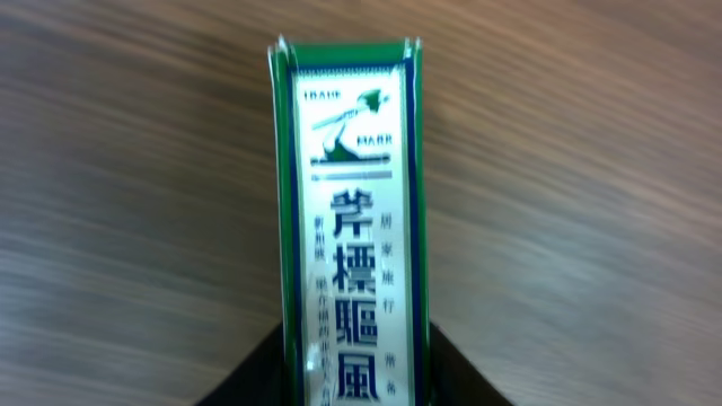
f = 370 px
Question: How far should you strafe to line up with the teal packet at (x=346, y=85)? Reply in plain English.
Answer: Taken left-right from the claw, the teal packet at (x=346, y=85) is located 2mm left.

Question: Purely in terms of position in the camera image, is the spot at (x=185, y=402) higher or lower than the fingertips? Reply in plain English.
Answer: In the camera image, the spot at (x=185, y=402) appears lower than the fingertips.

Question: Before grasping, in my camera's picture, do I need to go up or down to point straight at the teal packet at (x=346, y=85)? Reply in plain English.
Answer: For pointing at the teal packet at (x=346, y=85), the required shift in the wrist image is up.

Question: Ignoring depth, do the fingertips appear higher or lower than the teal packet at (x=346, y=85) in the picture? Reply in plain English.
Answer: In the picture, the fingertips appear lower than the teal packet at (x=346, y=85).

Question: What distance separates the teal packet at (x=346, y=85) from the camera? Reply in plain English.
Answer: The teal packet at (x=346, y=85) has a depth from the camera of 71mm.

